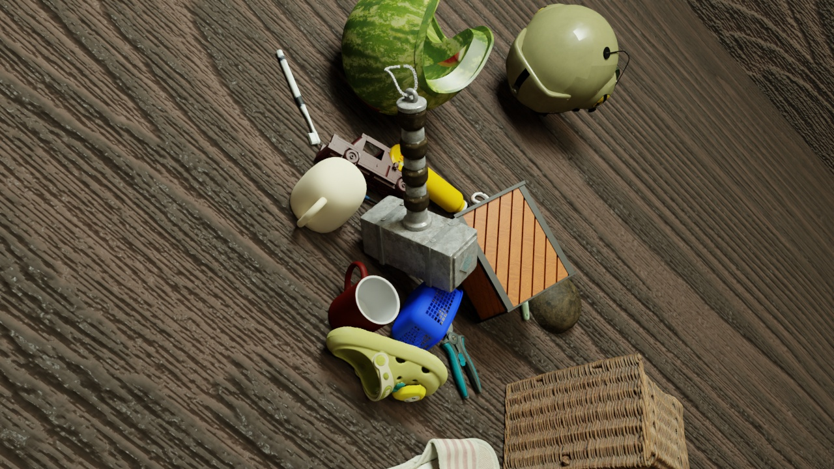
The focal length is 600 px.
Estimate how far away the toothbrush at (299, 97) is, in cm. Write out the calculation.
Edge pixels: (276, 50), (317, 146)
Actual size across the line of sight ≈ 17.7 cm
Size in pixels = √((317 − 276)² + (146 − 50)²) = 104 px
Distance from the camera = focal length × actual size / size in pixels = 600 × 17.7 / 104 = 102.1 cm
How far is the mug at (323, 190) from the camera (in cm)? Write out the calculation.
Edge pixels: (356, 166), (297, 225)
Actual size across the line of sight ≈ 12.8 cm
Size in pixels = √((356 − 297)² + (225 − 166)²) = 83 px
Distance from the camera = focal length × actual size / size in pixels = 600 × 12.8 / 83 = 92.5 cm
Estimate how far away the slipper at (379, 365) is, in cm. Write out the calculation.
Edge pixels: (325, 340), (446, 381)
Actual size across the line of sight ≈ 18.0 cm
Size in pixels = √((446 − 325)² + (381 − 340)²) = 128 px
Distance from the camera = focal length × actual size / size in pixels = 600 × 18.0 / 128 = 84.4 cm
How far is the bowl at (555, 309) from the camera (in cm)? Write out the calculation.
Edge pixels: (534, 319), (578, 291)
Actual size across the line of sight ≈ 10.0 cm
Size in pixels = √((578 − 534)² + (319 − 291)²) = 52 px
Distance from the camera = focal length × actual size / size in pixels = 600 × 10.0 / 52 = 115.4 cm
